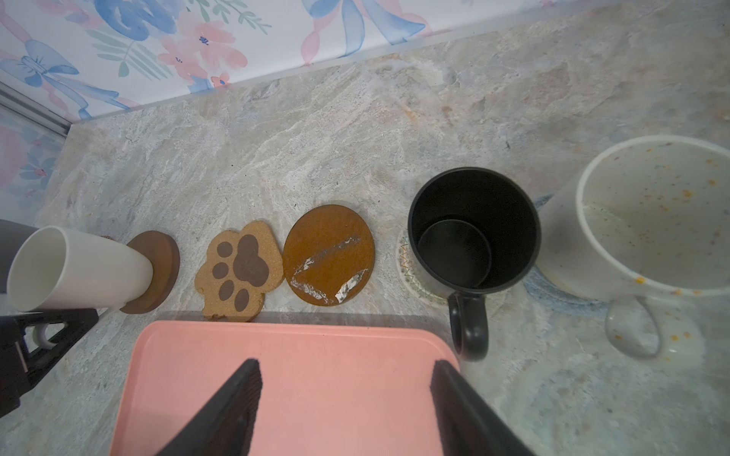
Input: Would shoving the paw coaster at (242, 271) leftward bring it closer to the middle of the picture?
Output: no
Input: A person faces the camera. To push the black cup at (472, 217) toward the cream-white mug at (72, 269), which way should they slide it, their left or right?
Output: right
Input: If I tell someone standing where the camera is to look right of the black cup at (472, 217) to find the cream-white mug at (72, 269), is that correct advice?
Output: no
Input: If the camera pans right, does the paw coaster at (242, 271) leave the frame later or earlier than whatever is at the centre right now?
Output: earlier
